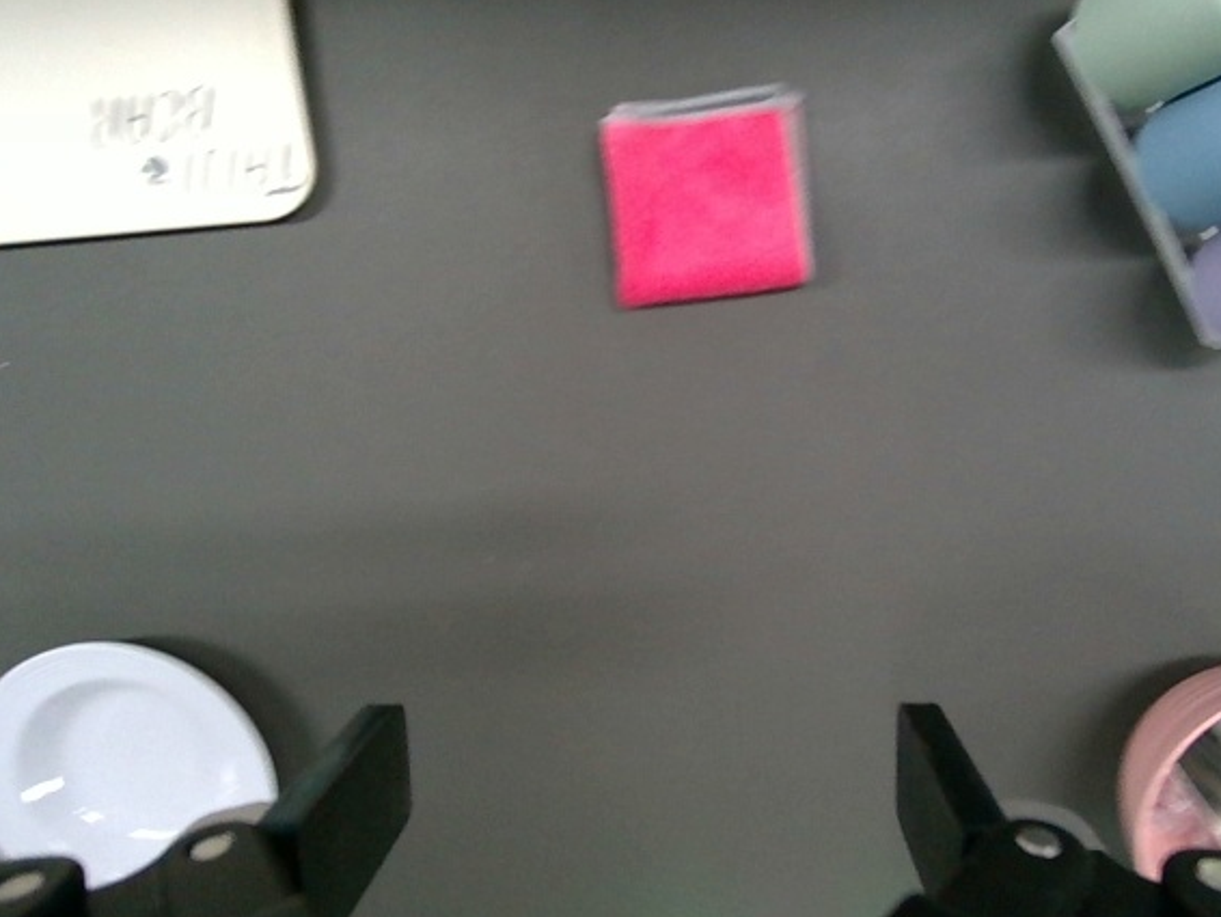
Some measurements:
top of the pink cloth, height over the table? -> Its top is 2.4 centimetres up.
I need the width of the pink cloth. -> Around 11.6 centimetres, I'd say.
